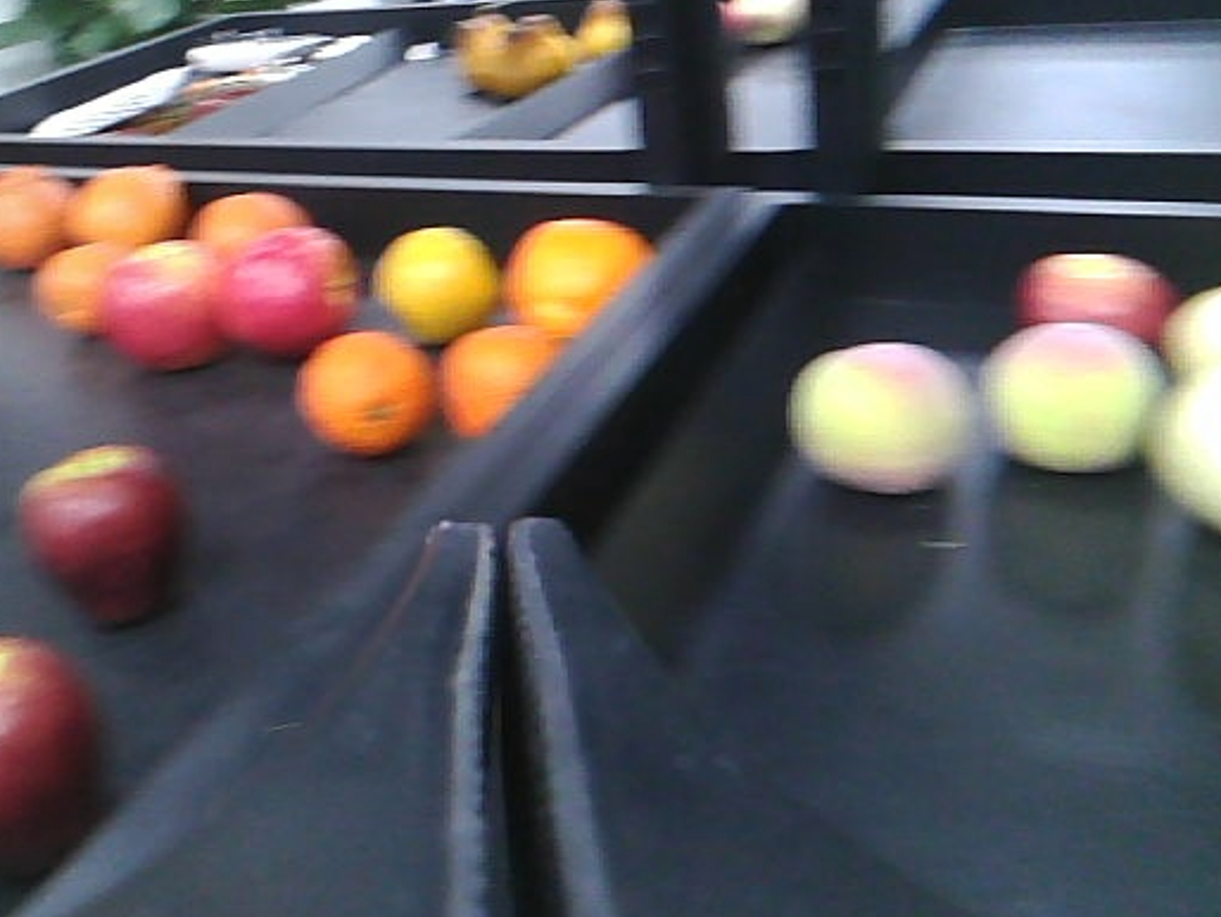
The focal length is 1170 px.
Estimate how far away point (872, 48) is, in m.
0.811
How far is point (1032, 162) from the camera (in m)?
0.842
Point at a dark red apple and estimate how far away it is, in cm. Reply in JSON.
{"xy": [103, 514], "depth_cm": 56.2}
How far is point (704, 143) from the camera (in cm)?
91.0
